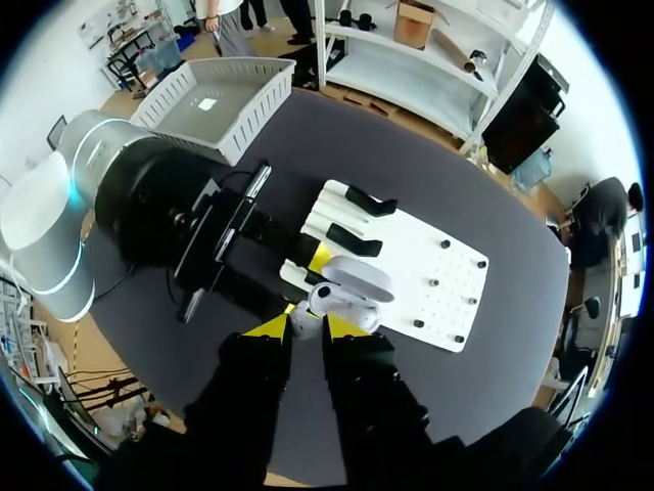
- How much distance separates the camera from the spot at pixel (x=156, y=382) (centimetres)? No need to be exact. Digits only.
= 24
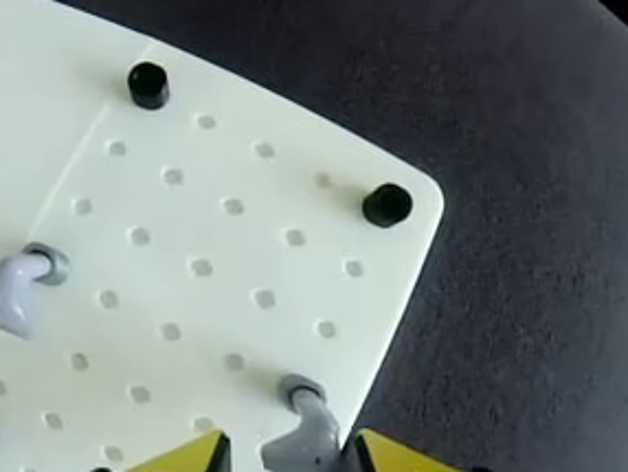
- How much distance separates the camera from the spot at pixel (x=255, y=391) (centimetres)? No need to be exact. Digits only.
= 13
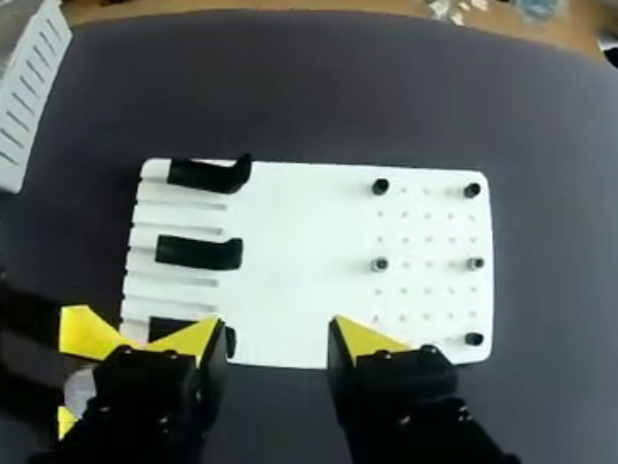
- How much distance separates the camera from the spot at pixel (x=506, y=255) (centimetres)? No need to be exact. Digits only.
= 28
